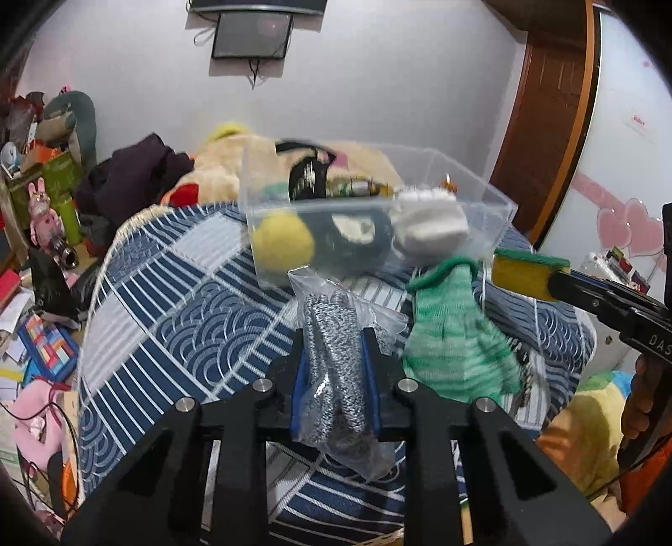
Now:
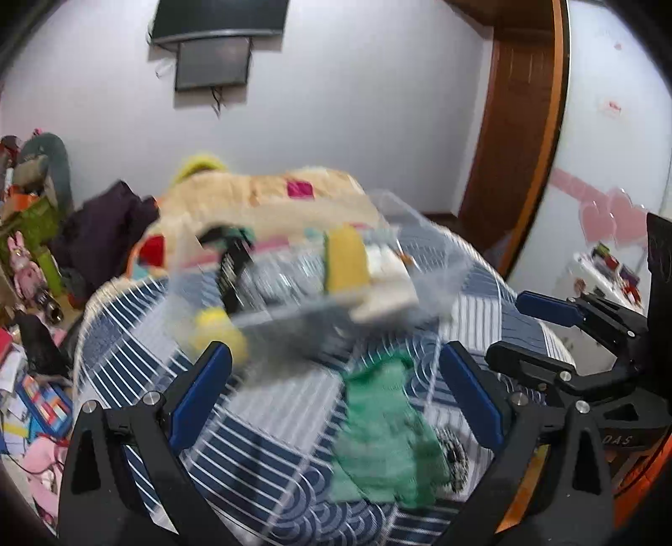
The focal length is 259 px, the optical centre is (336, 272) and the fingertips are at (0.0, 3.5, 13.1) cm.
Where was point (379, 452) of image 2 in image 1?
[457, 350]
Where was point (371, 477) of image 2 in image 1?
[448, 379]
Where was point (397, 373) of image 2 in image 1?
[467, 277]
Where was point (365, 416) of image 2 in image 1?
[440, 313]
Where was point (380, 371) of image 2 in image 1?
[451, 275]
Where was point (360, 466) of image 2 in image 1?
[438, 366]
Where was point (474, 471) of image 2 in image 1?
[539, 396]
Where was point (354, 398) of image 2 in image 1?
[423, 303]
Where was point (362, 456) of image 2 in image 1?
[440, 354]
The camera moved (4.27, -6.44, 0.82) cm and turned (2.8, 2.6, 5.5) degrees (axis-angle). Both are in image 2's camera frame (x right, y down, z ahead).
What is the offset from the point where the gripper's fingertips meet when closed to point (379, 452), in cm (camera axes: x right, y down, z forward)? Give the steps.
Same point in image 1: (457, 350)
Lens distortion: too large to triangulate
Depth by eye: about 12.9 cm
Right of the camera: about 2.6 cm
Down from the camera: about 11.1 cm
From the fingertips = (right, down, depth) - fingertips = (2.6, 11.1, 12.9) - (0.0, 3.5, 13.1) = (2.6, 7.6, -0.2) cm
Between the fingers? no
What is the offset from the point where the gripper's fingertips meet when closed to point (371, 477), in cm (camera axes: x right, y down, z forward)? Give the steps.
Same point in image 1: (448, 379)
Lens distortion: too large to triangulate
Depth by eye: about 12.2 cm
Right of the camera: about 2.1 cm
Down from the camera: about 12.8 cm
From the fingertips = (right, down, depth) - fingertips = (2.1, 12.8, 12.2) - (0.0, 3.5, 13.1) = (2.1, 9.3, -0.9) cm
Between the fingers? no
